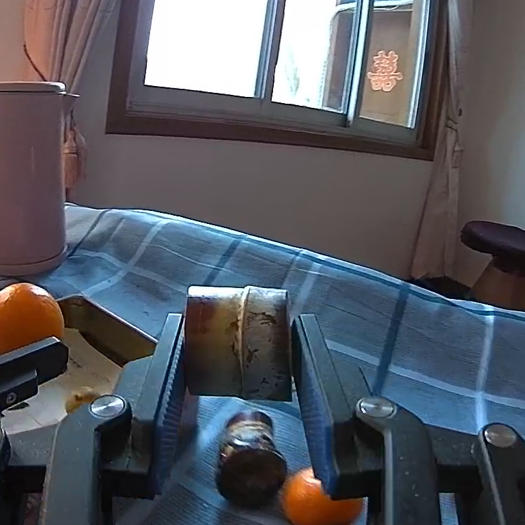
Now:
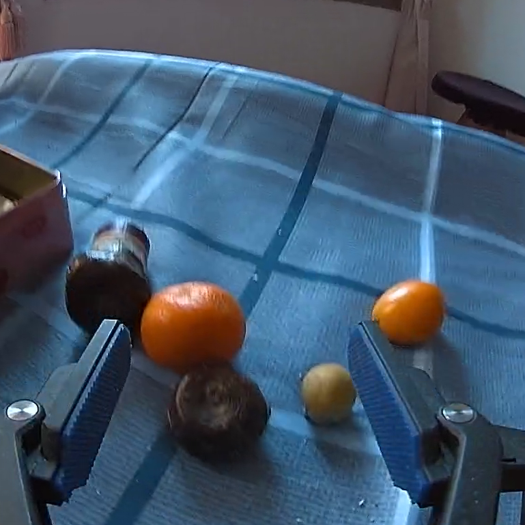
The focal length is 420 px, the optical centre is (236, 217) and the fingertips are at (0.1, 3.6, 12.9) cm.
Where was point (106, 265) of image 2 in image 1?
[255, 451]
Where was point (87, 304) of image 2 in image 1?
[237, 481]
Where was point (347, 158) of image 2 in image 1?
[416, 344]
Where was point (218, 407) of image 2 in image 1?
out of view
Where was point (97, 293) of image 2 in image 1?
[248, 474]
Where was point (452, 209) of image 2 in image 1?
[500, 384]
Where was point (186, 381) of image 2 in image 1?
out of view
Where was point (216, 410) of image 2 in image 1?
out of view
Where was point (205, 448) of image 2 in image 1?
out of view
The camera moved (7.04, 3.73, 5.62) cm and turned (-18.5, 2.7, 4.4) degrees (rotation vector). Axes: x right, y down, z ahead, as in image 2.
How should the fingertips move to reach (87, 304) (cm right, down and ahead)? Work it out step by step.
In image 1: (237, 481)
Lens distortion: too large to triangulate
Estimated depth ≈ 19.0 cm
Right of the camera ≈ -7.2 cm
Down from the camera ≈ 4.2 cm
Offset = (right, down, depth) - fingertips = (-7.2, 4.2, 19.0) - (0.1, 3.6, 12.9) = (-7.3, 0.6, 6.1) cm
Between the fingers? no
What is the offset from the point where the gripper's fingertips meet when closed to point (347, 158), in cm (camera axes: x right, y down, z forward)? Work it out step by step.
In image 1: (416, 344)
Lens distortion: too large to triangulate
Estimated depth ≈ 35.1 cm
Right of the camera ≈ 9.6 cm
Down from the camera ≈ -5.1 cm
Offset = (right, down, depth) - fingertips = (9.6, -5.1, 35.1) - (0.1, 3.6, 12.9) = (9.5, -8.7, 22.2) cm
Between the fingers? no
